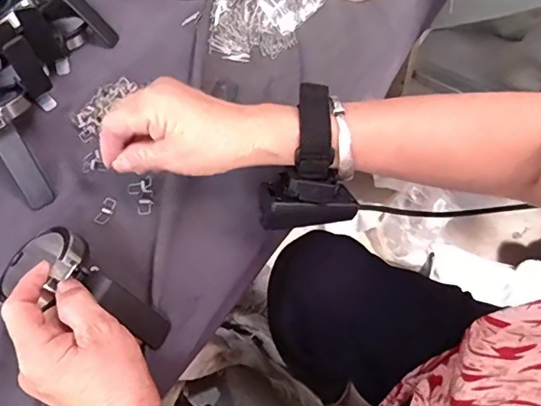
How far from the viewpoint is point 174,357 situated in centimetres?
38.2

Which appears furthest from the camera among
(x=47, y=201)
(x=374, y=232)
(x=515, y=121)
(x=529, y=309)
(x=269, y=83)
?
(x=374, y=232)

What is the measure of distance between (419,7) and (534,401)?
18.77 inches

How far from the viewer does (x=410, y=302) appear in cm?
50.9

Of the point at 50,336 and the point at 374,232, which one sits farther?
the point at 374,232

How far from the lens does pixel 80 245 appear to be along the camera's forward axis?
1.282 ft

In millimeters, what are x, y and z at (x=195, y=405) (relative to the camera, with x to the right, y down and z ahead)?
(-116, 311, 785)

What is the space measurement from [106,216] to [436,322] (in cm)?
32.8

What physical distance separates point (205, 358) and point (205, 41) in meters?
0.394

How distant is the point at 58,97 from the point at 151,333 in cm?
27.5

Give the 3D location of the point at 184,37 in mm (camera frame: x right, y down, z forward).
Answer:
(-91, -175, 536)

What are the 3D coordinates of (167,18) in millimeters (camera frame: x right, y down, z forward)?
(-116, -207, 566)

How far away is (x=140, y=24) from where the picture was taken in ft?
1.840

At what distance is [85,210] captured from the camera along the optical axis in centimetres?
43.9

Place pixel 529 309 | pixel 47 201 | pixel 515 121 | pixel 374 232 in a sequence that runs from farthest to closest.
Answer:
pixel 374 232
pixel 47 201
pixel 515 121
pixel 529 309

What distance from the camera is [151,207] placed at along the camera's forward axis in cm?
43.9

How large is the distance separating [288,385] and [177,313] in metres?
0.323

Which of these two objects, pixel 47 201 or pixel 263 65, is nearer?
pixel 47 201

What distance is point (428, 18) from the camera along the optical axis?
0.629m

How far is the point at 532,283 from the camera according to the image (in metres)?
0.782

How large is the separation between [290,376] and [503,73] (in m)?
0.943

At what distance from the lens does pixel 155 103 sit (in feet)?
1.115

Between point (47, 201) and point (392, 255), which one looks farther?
point (392, 255)
